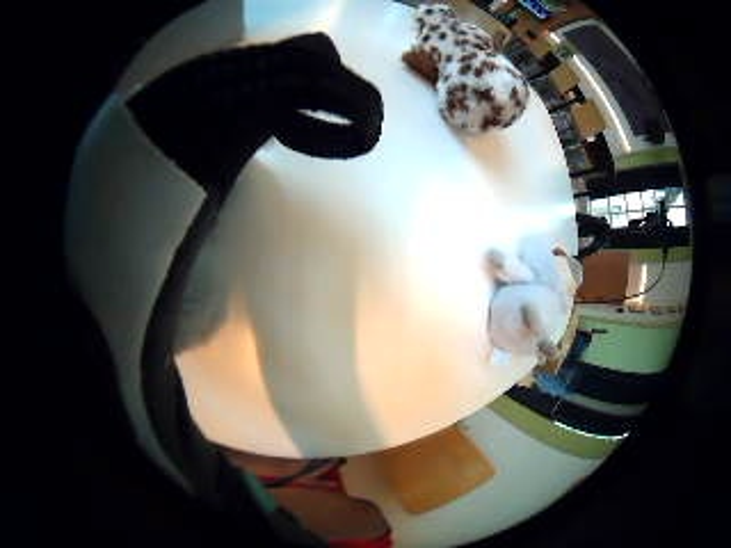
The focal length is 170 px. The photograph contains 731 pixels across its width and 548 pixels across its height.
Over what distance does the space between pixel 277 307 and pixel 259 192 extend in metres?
0.074

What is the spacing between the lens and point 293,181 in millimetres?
100

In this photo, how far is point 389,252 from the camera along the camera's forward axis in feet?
0.395

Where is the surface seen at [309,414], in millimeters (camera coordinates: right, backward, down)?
(-48, -101, 118)

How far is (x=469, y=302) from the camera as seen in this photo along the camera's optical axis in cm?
14.6

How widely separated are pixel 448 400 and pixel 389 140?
0.837 feet

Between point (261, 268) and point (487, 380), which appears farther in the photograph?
point (487, 380)

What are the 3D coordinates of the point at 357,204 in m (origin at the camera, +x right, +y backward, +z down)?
(-0.009, -0.113, -0.040)

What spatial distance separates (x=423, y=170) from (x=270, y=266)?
13.5 cm

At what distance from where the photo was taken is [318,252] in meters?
0.106

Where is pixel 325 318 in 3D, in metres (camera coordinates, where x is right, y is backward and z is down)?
(-0.030, -0.108, 0.036)

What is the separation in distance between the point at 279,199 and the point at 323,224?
3.3 cm

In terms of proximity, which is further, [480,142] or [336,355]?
[480,142]

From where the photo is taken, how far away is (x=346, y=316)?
0.112m

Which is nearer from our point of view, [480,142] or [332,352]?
[332,352]

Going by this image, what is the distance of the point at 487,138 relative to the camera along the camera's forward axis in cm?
15.7

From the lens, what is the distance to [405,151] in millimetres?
123

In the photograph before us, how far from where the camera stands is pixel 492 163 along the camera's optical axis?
155mm

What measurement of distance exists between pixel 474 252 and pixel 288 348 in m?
0.171

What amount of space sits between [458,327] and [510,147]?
265 mm

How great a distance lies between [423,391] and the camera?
0.131 meters
